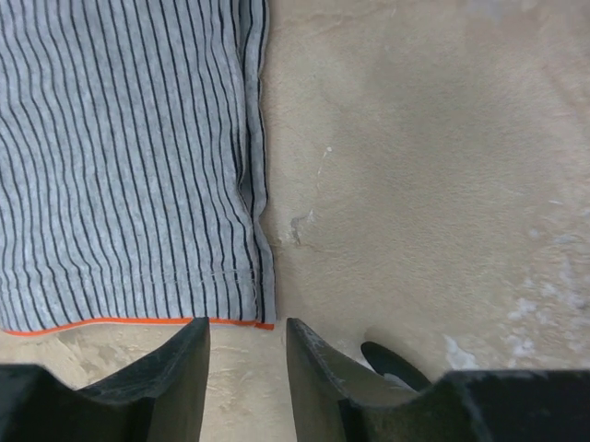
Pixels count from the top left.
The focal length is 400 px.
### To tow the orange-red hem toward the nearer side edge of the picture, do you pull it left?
yes

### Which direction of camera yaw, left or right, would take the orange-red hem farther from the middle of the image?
right

